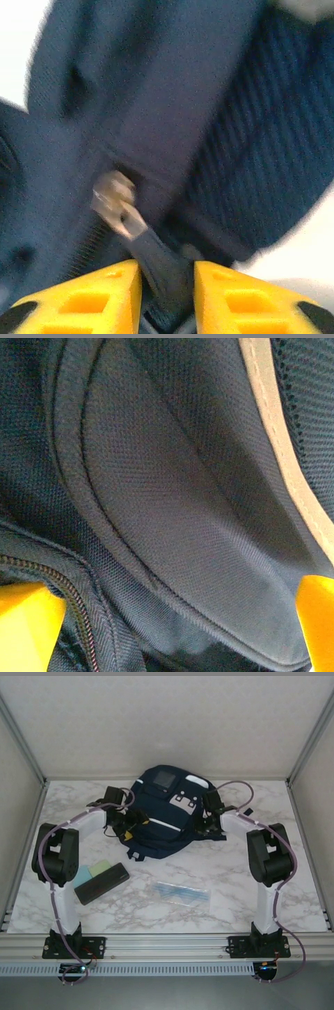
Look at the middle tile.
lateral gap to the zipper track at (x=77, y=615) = left 3.4 centimetres
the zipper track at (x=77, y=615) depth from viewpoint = 8.9 centimetres
